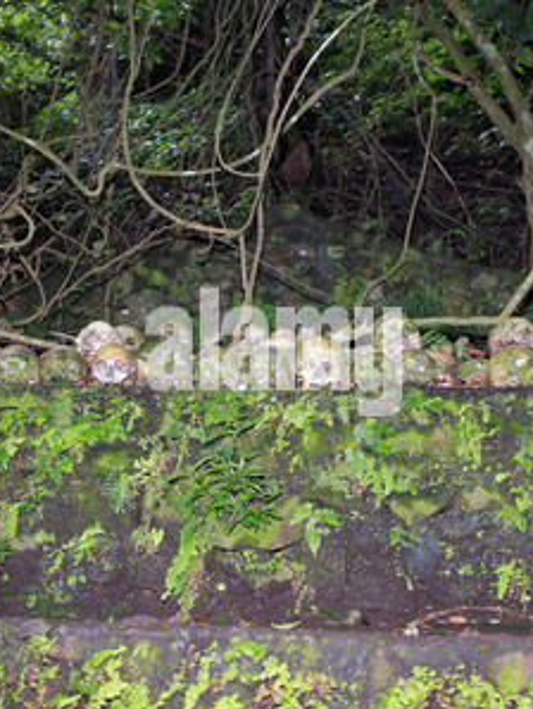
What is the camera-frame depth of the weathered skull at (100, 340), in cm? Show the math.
Edges: (76, 350), (117, 329)
Physical size parallel to the image plane ≈ 19.2 cm
Size in pixels = √((117 − 76)² + (350 − 329)²) = 46 px
Focal length ≈ 870 px
Depth = focal length × physical size ÷ size in pixels = 870 × 19.2 ÷ 46 = 363.1 cm
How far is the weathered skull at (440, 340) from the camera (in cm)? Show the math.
Edges: (421, 339), (454, 344)
Physical size parallel to the image plane ≈ 13.6 cm
Size in pixels = √((454 − 421)² + (344 − 339)²) = 33 px
Depth = focal length × physical size ÷ size in pixels = 870 × 13.6 ÷ 33 = 358.5 cm
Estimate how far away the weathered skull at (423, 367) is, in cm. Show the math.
Edges: (403, 364), (447, 364)
Physical size parallel to the image plane ≈ 17.2 cm
Size in pixels = 447 − 403 = 44 px
Depth = focal length × physical size ÷ size in pixels = 870 × 17.2 ÷ 44 = 340.1 cm
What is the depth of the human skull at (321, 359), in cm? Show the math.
Edges: (321, 335), (321, 388)
Physical size parallel to the image plane ≈ 20.7 cm
Size in pixels = 388 − 335 = 53 px
Depth = focal length × physical size ÷ size in pixels = 870 × 20.7 ÷ 53 = 339.8 cm
